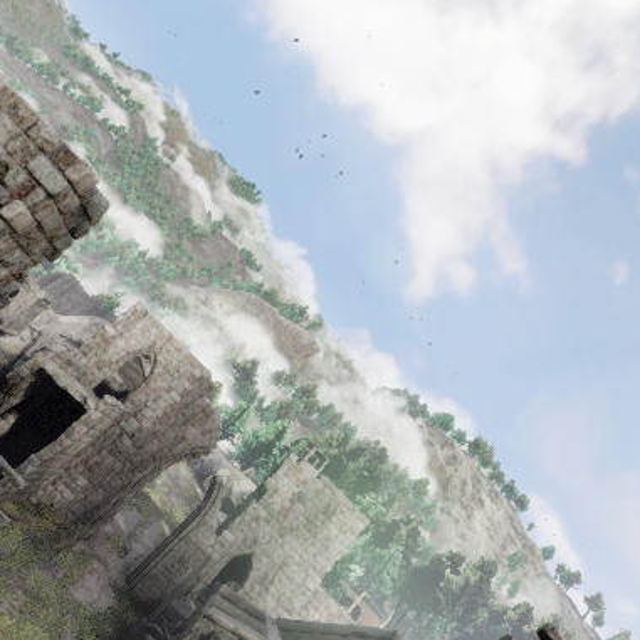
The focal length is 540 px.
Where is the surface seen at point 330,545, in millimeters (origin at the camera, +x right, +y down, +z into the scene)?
(818, 13290, 31779)

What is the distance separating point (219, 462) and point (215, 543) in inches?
1909

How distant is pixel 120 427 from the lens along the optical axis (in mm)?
31430

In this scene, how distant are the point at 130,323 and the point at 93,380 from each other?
3733 mm

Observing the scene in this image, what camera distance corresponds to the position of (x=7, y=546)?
955 inches

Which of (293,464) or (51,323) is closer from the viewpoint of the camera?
(293,464)

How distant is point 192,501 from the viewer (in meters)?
58.5

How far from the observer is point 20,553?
24.6 m

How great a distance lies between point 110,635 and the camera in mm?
24707

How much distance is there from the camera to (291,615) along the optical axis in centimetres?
3043

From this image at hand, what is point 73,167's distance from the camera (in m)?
9.54

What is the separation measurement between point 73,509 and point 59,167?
25.8 m

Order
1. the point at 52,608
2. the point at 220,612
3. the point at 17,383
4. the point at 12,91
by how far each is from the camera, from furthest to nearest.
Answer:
the point at 17,383
the point at 52,608
the point at 220,612
the point at 12,91

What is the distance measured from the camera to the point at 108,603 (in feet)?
87.4

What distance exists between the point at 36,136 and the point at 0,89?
95 centimetres

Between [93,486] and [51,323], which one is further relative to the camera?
[51,323]

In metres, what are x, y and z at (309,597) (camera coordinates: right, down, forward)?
(-0.36, 16.35, 31.92)

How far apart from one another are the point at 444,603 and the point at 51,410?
49.0 meters

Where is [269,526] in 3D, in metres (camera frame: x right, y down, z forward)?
(-2.65, 11.93, 31.56)

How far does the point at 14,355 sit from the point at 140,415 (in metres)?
32.8

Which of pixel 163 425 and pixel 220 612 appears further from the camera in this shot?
pixel 163 425

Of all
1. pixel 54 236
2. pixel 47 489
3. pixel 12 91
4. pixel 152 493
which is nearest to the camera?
pixel 12 91

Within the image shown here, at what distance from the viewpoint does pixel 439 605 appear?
206 feet
